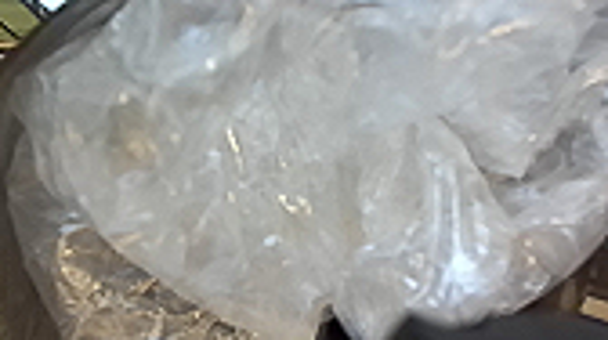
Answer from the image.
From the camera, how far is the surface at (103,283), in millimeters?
approx. 158 mm
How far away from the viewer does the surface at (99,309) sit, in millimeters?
approx. 157 mm
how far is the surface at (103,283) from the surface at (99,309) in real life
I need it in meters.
approx. 0.012 m
